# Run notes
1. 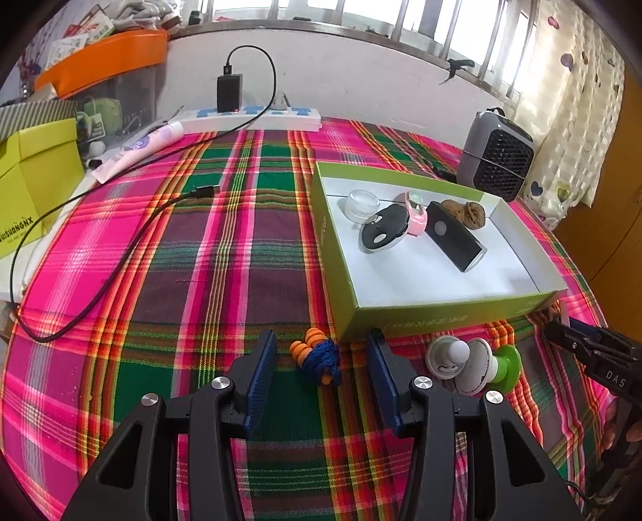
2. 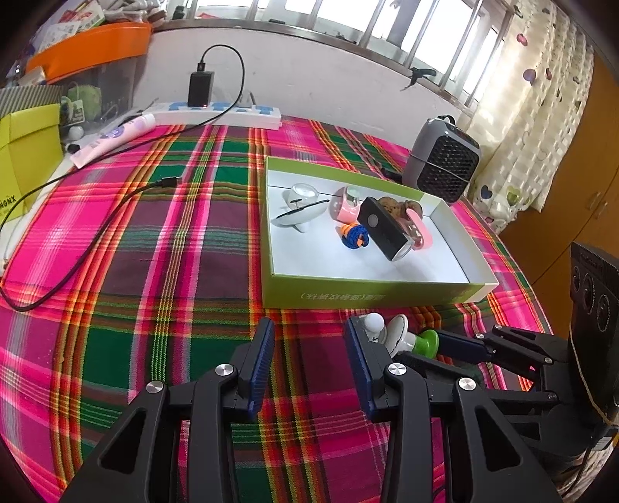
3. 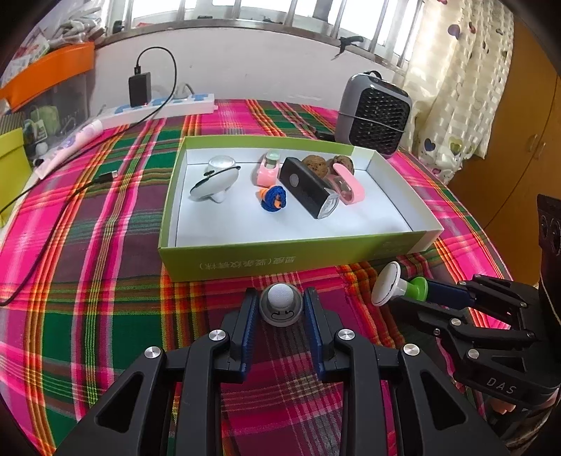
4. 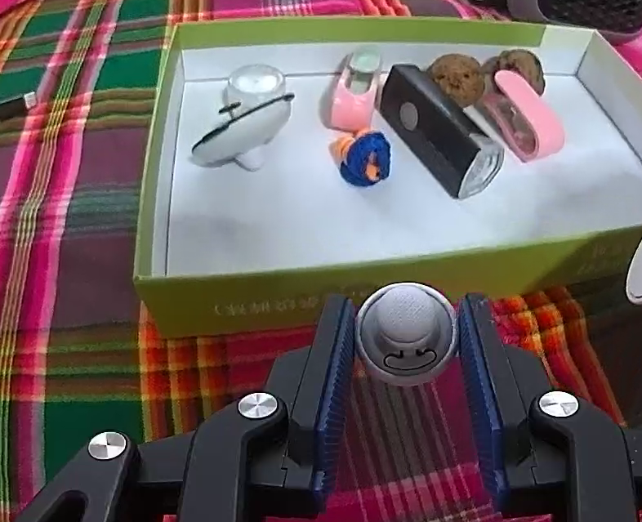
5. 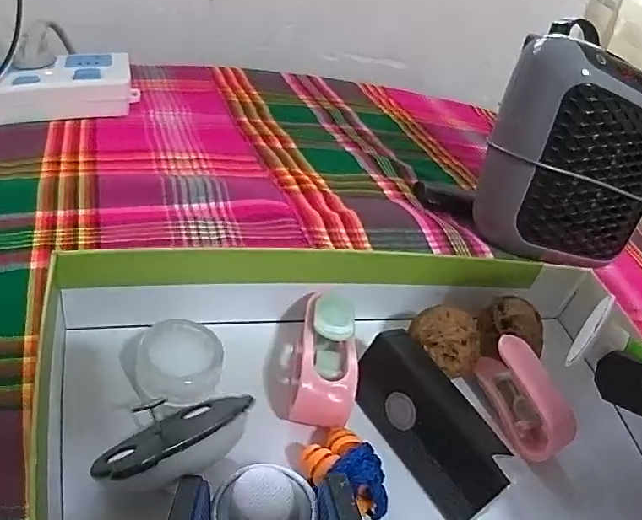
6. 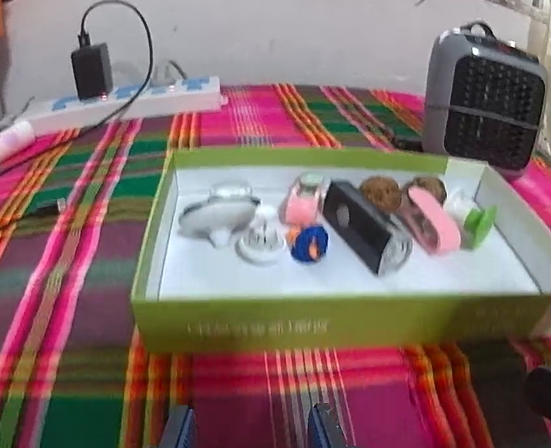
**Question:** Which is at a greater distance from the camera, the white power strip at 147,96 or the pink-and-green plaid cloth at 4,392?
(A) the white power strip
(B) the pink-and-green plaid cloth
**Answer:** A

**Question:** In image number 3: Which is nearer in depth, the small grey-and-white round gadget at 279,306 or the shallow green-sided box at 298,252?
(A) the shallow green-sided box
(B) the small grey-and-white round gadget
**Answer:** B

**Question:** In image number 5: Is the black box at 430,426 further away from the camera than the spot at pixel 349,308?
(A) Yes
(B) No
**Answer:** B

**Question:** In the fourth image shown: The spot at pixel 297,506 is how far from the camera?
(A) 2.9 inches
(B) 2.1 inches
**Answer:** A

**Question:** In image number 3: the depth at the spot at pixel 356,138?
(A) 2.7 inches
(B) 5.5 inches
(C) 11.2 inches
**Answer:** C

